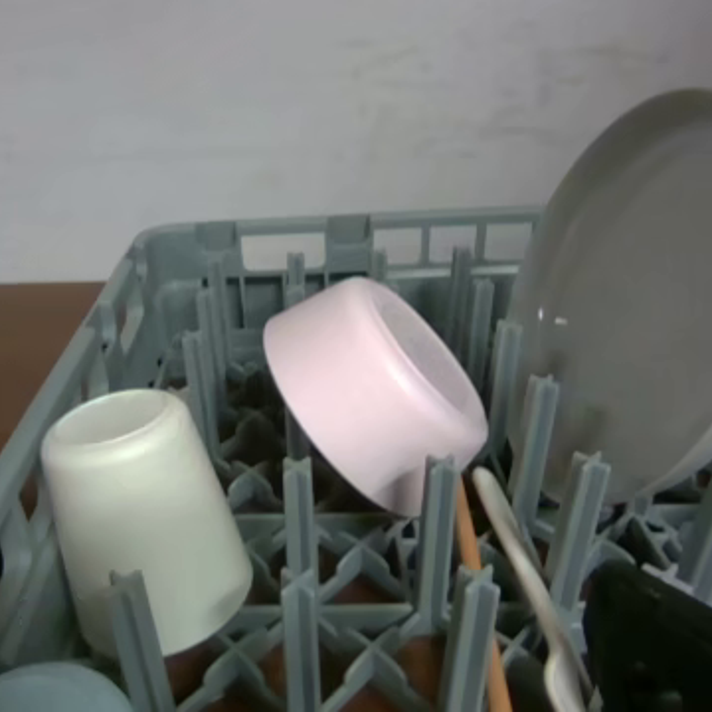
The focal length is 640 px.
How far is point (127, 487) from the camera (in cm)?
22.3
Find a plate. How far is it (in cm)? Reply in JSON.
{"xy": [659, 289], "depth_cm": 28.5}
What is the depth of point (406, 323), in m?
0.298
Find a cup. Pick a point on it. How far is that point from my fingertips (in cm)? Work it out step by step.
Where the fingertips would meet: pixel (263, 590), depth ≈ 9.5 cm
Cup: pixel (145, 521), depth ≈ 22.6 cm
Ahead = object depth - fingertip depth = 22.6 - 9.5 = 13.1 cm
Right of the fingertips ≈ -4.2 cm
Down from the fingertips ≈ 2.4 cm
Straight-line distance = √(ahead² + right² + down²) = √(13.1² + (-4.2)² + 2.4²) = 14.0 cm
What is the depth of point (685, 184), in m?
0.274
